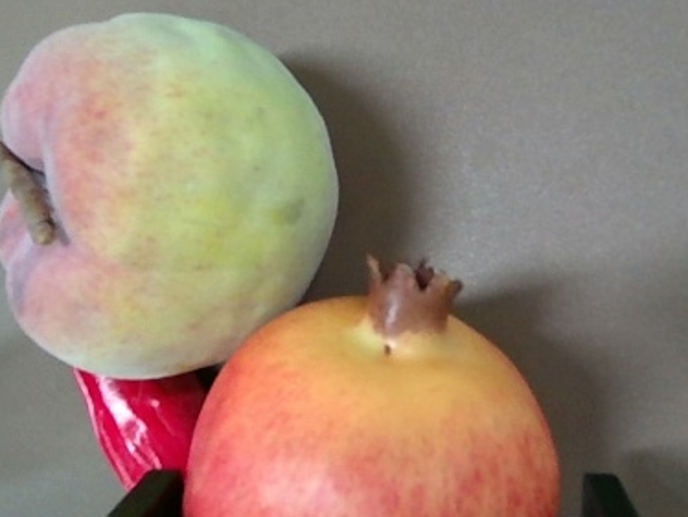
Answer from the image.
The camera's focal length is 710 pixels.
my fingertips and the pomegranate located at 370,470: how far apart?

It measures 52 millimetres.

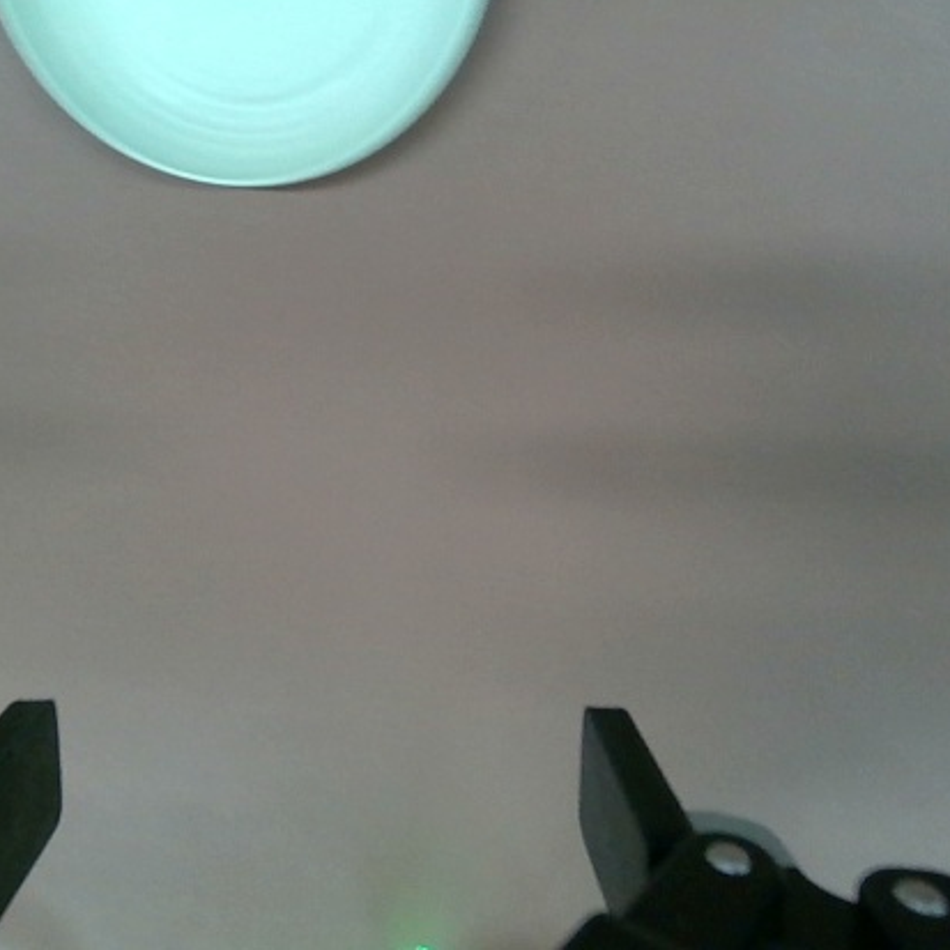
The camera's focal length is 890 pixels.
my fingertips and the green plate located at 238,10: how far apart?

It measures 353 millimetres.

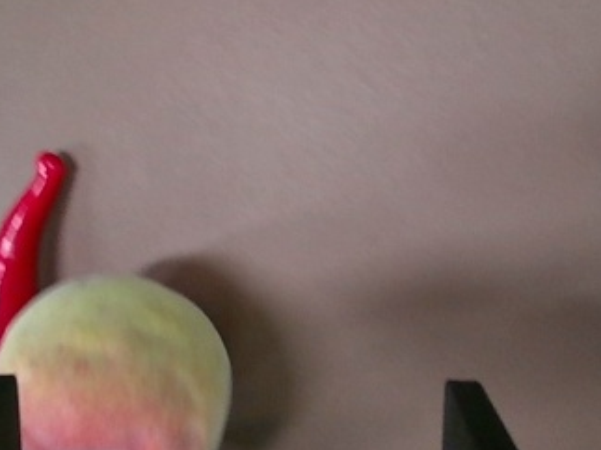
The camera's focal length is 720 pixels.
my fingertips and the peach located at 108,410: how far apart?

It measures 61 millimetres.

